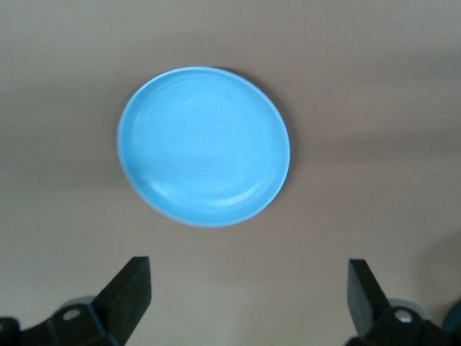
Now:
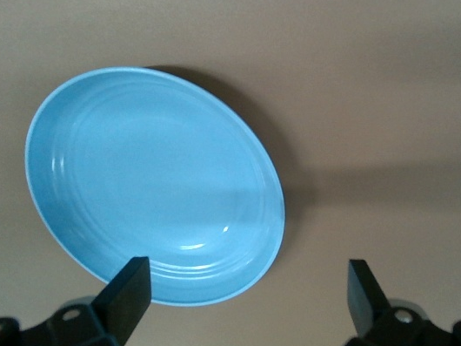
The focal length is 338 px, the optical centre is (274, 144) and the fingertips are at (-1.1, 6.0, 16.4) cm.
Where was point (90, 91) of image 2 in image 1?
[168, 82]
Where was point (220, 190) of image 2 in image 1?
[246, 150]
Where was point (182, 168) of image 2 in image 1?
[222, 135]
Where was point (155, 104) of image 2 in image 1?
[209, 90]
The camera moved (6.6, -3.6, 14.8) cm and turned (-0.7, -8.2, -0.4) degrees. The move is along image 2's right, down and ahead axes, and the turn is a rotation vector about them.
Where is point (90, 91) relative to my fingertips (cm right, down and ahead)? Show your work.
Match in image 1: (168, 82)
Lens distortion: small
Corrected for the turn = (168, 82) rotated by (0.7, 8.2, 0.4) degrees = (219, 79)
Parallax in x = 219 − 90 = 129 px
Pixels from centre = 219 − 274 = -55 px
Depth = (focal length × move right − pixels from centre × move ahead) ÷ parallax = (338 × 6.6 − (-55) × 14.8) ÷ 129 = (2230.8 − (-814)) ÷ 129 = 3044.8 ÷ 129 = 23.6 cm
Right of the camera ≈ -13.0 cm
Down from the camera ≈ -3.7 cm
Offset = (right, down, depth) − fingertips = (-13.0, -3.7, 23.6) − (-1.1, 6.0, 16.4) = (-11.9, -9.7, 7.2) cm
Between the fingers? no
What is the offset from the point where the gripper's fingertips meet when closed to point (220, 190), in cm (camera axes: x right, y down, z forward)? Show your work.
Match in image 1: (246, 150)
Lens distortion: small
Corrected for the turn = (246, 150) rotated by (0.7, 8.2, 0.4) degrees = (294, 146)
Parallax in x = 294 − 220 = 74 px
Pixels from centre = 294 − 274 = 20 px
Depth = (focal length × move right − pixels from centre × move ahead) ÷ parallax = (338 × 6.6 − 20 × 14.8) ÷ 74 = (2230.8 − 296) ÷ 74 = 1934.8 ÷ 74 = 26.1 cm
Right of the camera = (x − centre x) × depth ÷ focal length = (220 − 274) × 26.1 ÷ 338 = -4.2 cm
Down from the camera = (y − centre y) × depth ÷ focal length = (190 − 144) × 26.1 ÷ 338 = 3.6 cm
Offset = (right, down, depth) − fingertips = (-4.2, 3.6, 26.1) − (-1.1, 6.0, 16.4) = (-3.1, -2.4, 9.7) cm
Between the fingers? no
